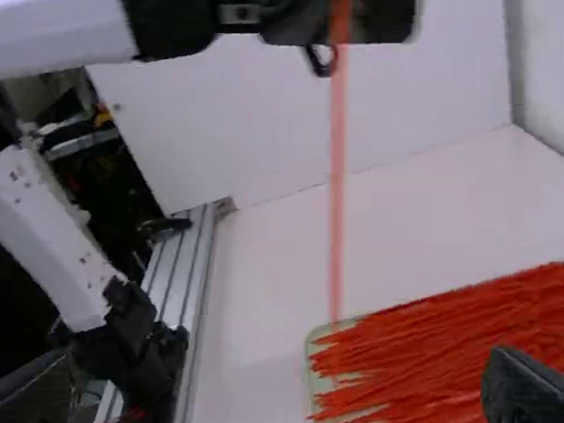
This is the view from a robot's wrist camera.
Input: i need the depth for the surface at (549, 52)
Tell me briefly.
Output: The distance from the camera to the surface at (549, 52) is 75.4 cm.
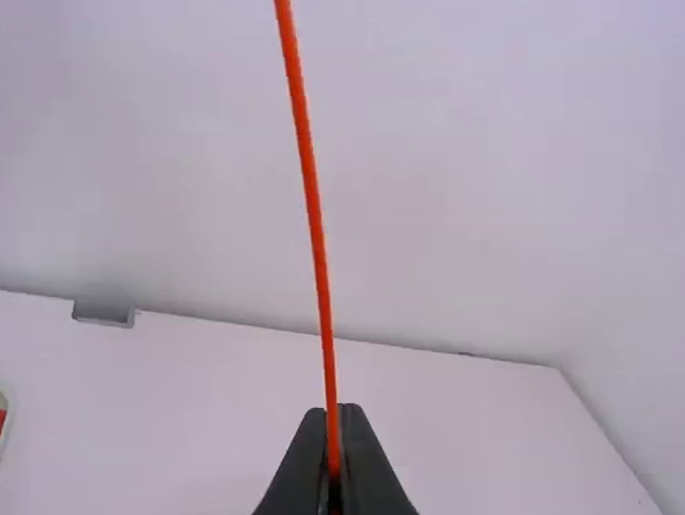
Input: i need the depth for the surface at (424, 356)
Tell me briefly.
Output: The distance from the camera to the surface at (424, 356) is 75.8 cm.
